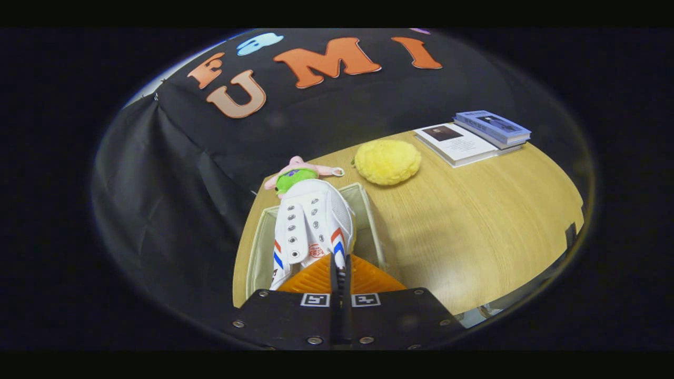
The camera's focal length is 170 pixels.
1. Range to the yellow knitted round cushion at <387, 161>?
36.6 cm.
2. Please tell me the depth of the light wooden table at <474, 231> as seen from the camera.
25.6 cm.
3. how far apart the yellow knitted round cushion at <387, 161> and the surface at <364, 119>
43.2 cm.
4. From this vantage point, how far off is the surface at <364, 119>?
68.1 cm.
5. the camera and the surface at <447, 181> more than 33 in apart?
No.
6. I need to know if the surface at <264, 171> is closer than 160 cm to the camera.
Yes.
